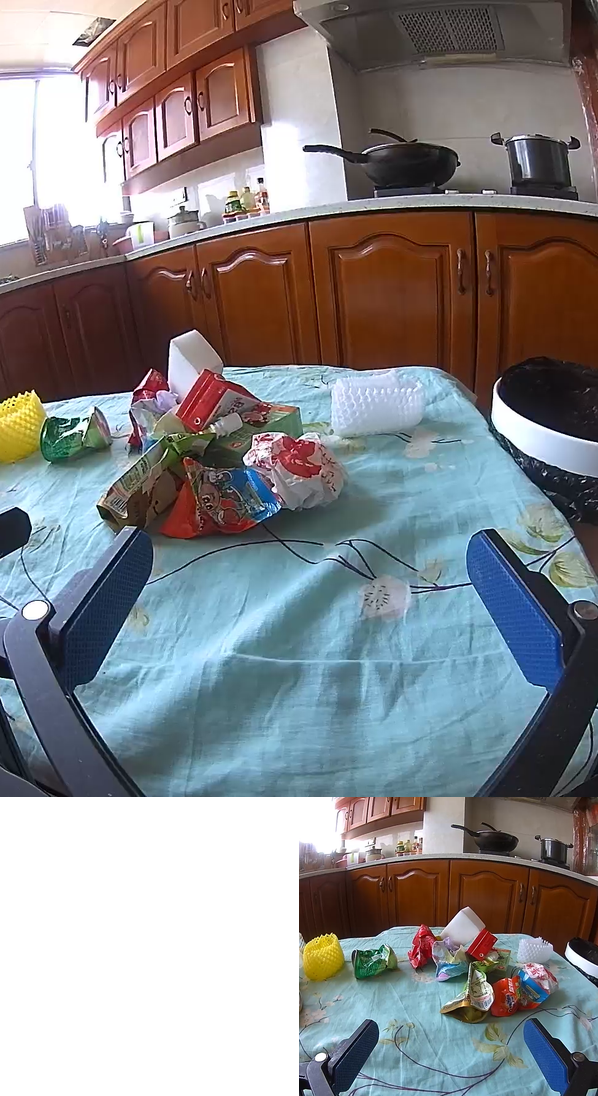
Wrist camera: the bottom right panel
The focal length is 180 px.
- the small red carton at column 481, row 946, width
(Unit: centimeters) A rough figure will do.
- Approximately 3 cm.
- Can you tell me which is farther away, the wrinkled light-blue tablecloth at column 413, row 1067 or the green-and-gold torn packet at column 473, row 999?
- The green-and-gold torn packet.
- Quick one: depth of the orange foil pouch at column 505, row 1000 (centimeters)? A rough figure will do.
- Approximately 22 cm.
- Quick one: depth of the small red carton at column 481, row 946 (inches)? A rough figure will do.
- Approximately 11 in.
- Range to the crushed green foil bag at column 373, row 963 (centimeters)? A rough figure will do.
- Approximately 28 cm.
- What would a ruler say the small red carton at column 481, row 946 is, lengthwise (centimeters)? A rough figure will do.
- Approximately 5 cm.
